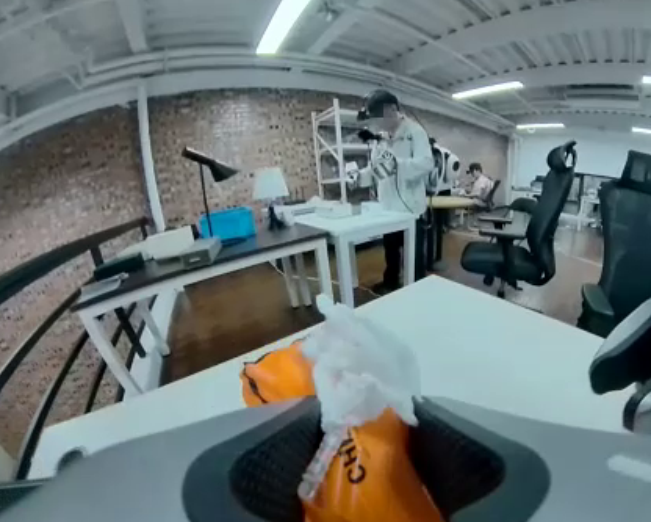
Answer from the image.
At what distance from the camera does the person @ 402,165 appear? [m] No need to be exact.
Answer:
It's about 1.31 metres away.
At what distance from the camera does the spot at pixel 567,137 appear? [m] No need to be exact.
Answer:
It's about 2.93 metres away.
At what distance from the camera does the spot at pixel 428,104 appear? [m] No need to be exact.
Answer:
It's about 3.44 metres away.
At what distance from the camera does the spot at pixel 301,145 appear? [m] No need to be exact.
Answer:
It's about 2.96 metres away.
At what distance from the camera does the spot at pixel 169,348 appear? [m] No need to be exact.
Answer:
It's about 1.53 metres away.
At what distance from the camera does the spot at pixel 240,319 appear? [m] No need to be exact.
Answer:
It's about 1.81 metres away.
